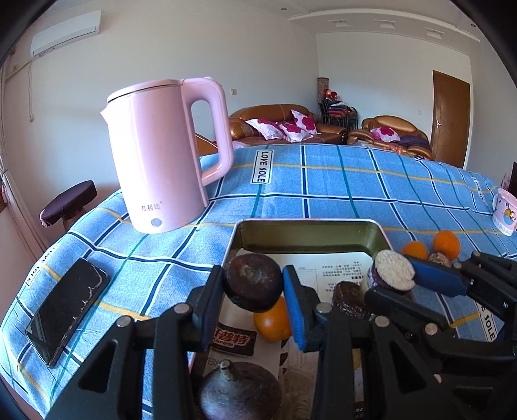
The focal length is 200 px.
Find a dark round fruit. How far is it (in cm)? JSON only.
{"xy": [252, 286], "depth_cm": 10.6}
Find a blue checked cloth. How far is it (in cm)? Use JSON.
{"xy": [355, 184], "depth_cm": 31.6}
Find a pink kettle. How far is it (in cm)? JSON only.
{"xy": [162, 152], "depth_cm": 23.1}
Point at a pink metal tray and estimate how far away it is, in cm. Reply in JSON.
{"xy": [307, 226], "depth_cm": 19.6}
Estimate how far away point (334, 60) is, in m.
2.936
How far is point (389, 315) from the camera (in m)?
0.076
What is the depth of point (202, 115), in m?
2.131
